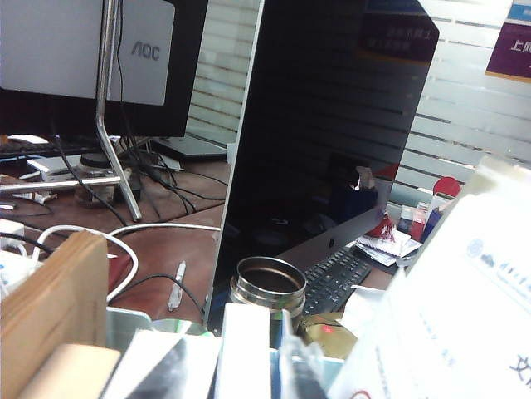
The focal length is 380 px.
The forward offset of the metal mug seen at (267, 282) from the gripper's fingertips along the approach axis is 10in.
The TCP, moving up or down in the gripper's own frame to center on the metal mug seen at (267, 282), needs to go 8in down.
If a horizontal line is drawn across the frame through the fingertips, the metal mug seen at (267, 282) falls above it.
